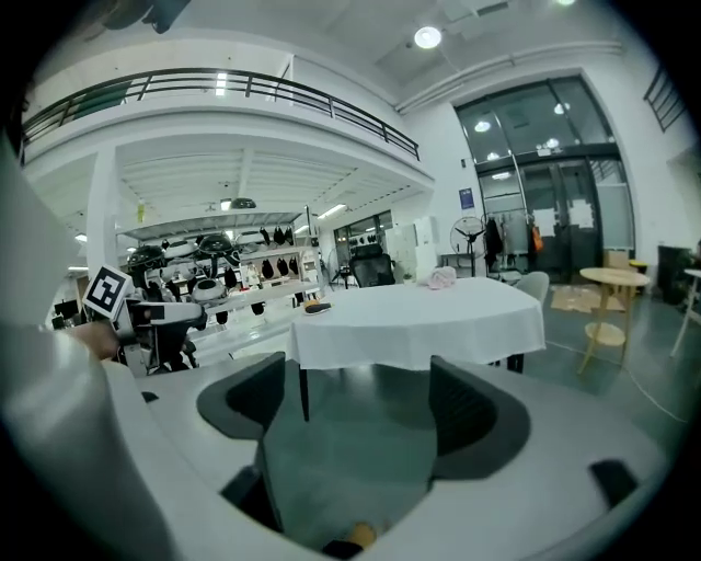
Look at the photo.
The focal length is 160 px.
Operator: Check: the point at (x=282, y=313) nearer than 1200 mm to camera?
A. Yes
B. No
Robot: B.
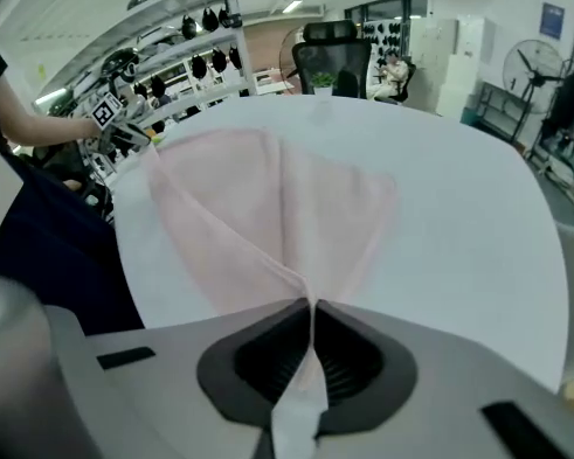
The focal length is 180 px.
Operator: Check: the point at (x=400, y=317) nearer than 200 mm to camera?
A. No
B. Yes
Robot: B.
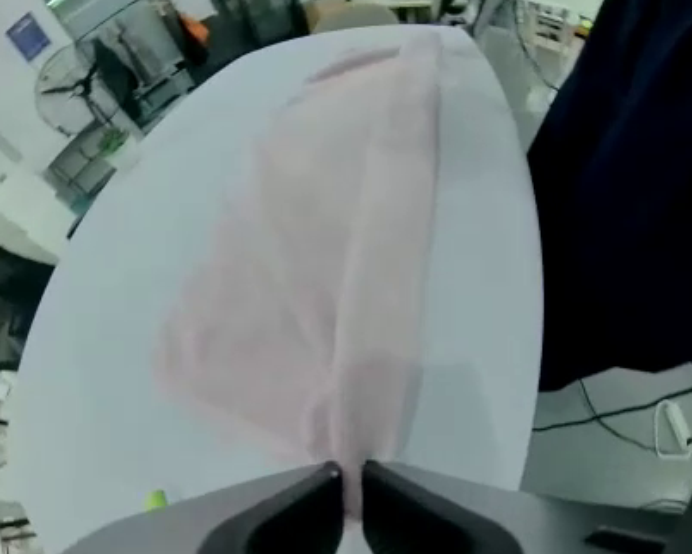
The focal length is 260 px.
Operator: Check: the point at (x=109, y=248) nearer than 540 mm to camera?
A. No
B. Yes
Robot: B.
